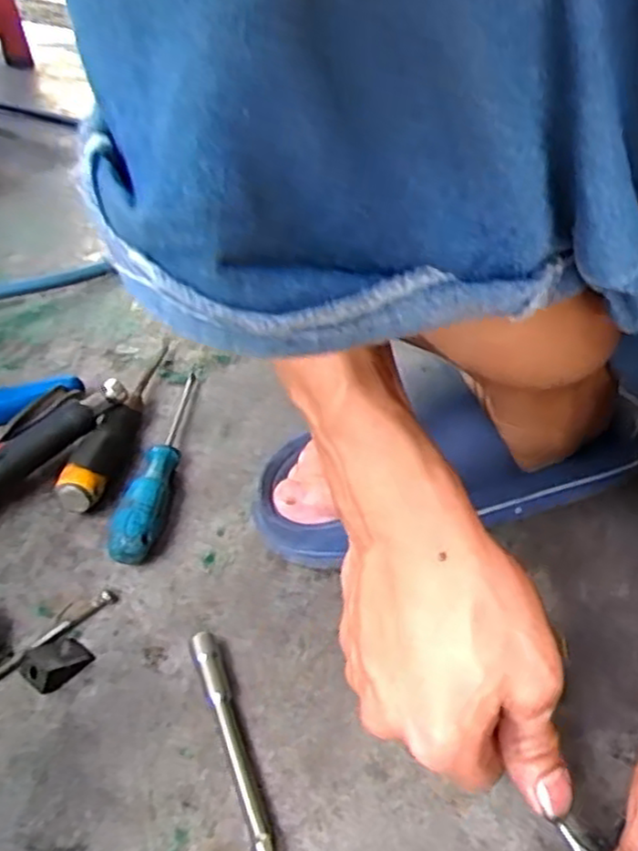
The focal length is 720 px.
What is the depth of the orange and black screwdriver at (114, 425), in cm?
53.6
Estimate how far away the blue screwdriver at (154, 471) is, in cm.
50.4
